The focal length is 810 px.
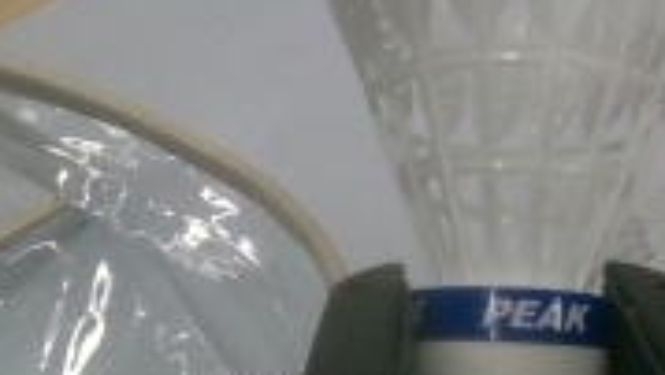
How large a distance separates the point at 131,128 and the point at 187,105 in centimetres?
23.0

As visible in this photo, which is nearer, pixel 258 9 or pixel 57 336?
pixel 57 336

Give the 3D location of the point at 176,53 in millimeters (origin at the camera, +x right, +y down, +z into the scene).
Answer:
(-71, -61, 396)

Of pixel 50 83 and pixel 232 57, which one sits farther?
pixel 232 57

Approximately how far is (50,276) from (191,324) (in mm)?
63

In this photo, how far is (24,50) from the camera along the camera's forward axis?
39.3cm

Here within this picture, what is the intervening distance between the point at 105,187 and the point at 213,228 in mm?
50

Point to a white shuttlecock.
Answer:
(533, 116)

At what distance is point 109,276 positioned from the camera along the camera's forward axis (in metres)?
0.36

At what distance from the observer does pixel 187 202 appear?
0.37m

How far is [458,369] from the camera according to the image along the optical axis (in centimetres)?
8.8

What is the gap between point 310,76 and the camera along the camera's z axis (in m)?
0.39

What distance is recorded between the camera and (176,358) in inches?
13.52

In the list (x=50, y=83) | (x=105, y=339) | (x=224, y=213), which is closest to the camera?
(x=50, y=83)

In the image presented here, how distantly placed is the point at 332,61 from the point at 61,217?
0.464ft

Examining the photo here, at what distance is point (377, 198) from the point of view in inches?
14.62

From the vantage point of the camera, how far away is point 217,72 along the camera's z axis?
393 millimetres

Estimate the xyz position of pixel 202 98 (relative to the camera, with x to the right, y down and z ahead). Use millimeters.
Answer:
(-58, -40, 388)
